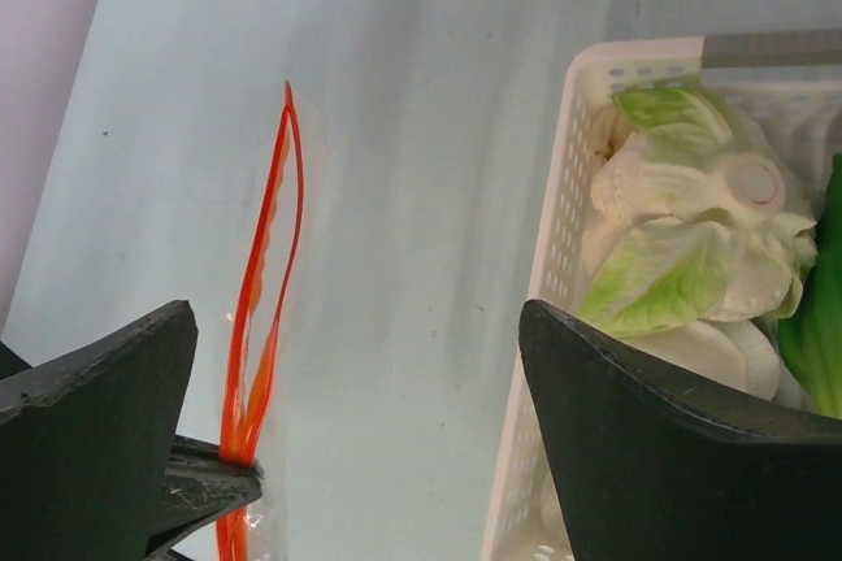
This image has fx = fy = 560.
find the forward offset of the basket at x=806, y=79 from the fingertips along the gripper's axis
Measure in millimetres. Tell me briefly.
=> Roughly 163 mm ahead of the tips.
Estimate how far the basket sits to the left or right of the gripper tips. Measure in millimetres. Tell me briefly.
=> For the basket: 227 mm to the right.
